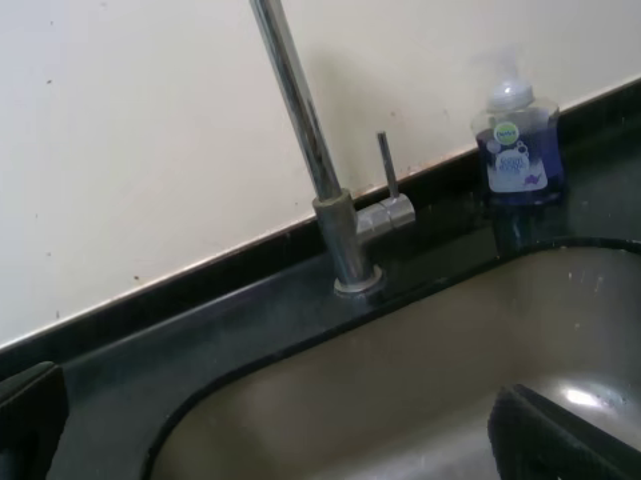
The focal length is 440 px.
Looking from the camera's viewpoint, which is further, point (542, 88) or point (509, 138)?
point (542, 88)

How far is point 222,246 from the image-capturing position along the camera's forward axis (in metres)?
0.428

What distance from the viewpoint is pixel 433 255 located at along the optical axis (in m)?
0.380

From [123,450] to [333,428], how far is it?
0.163 meters

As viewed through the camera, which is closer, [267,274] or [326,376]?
[326,376]

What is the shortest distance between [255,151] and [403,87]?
0.500 feet

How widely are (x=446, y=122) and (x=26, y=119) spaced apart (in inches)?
15.30

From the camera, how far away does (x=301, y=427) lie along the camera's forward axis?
35.3cm

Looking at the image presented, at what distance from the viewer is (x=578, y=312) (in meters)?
0.358

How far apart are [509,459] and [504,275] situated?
28.3 cm

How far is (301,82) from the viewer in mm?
328

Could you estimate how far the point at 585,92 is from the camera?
0.465 meters

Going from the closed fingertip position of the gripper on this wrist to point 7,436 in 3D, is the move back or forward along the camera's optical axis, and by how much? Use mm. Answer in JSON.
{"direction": "back", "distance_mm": 25}

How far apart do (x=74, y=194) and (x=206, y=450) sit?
0.256 m

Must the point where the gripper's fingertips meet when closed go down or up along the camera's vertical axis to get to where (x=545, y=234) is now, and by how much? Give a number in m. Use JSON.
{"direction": "up", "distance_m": 0.035}

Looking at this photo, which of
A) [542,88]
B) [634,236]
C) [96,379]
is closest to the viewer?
[634,236]

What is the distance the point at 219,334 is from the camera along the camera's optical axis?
0.379 meters

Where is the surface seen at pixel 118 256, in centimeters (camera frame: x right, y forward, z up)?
(-19.9, 41.2, -1.6)

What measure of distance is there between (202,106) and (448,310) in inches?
10.71

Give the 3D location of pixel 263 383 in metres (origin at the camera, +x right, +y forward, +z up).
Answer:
(-0.045, 0.337, -0.112)

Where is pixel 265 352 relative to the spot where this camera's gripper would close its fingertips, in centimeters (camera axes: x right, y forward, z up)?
(-3.6, 24.3, -5.9)

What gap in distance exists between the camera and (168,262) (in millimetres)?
423

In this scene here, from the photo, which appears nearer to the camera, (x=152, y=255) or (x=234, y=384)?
(x=234, y=384)

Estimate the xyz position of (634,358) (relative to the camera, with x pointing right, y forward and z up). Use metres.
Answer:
(0.226, 0.334, -0.086)

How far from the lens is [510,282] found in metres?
0.356

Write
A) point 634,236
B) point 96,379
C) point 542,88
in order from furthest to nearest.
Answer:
1. point 542,88
2. point 96,379
3. point 634,236

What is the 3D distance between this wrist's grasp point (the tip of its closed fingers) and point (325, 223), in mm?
262
